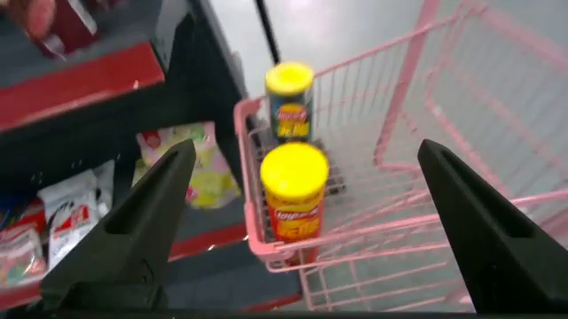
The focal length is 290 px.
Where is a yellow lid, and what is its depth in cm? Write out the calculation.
Position in the image: (295, 167)
Endpoints: (260, 171), (328, 171)
Size in the image = 328 − 260 = 68 px
Real size ≈ 6.8 cm
Distance = focal length × real size / size in the image = 290 × 6.8 / 68 = 29.0 cm
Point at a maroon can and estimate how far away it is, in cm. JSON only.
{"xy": [58, 23], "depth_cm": 29.2}
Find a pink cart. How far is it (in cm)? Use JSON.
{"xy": [464, 105], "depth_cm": 135.6}
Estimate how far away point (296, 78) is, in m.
0.411
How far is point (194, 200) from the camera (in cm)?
65.3
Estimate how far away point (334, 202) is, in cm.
125.1
